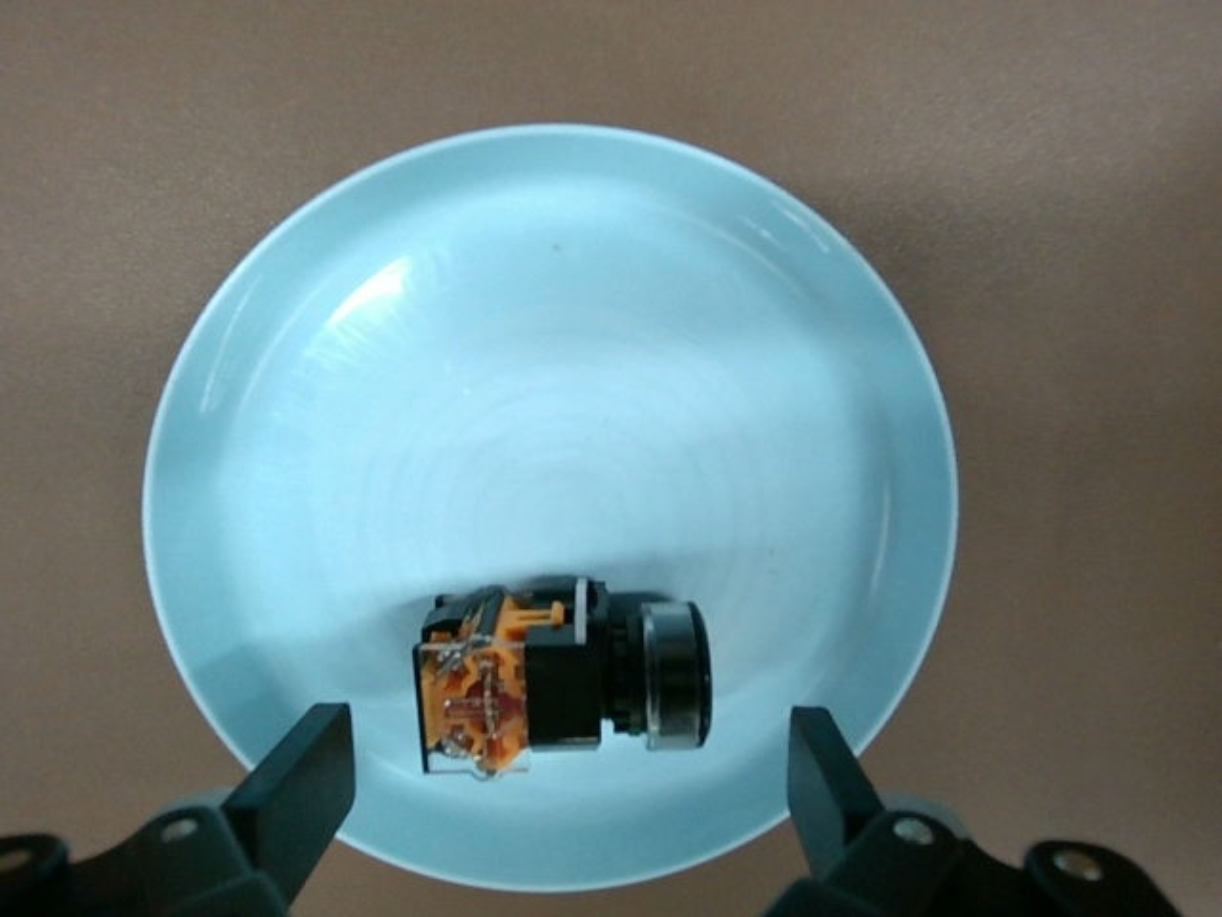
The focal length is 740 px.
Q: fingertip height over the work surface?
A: 1.4 inches
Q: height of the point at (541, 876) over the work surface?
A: 0.7 inches
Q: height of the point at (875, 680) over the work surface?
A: 0.6 inches
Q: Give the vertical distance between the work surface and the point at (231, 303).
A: 0.7 inches
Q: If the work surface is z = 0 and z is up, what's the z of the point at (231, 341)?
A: 0.6 inches
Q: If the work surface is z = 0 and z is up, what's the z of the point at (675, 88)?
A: 0.0 inches
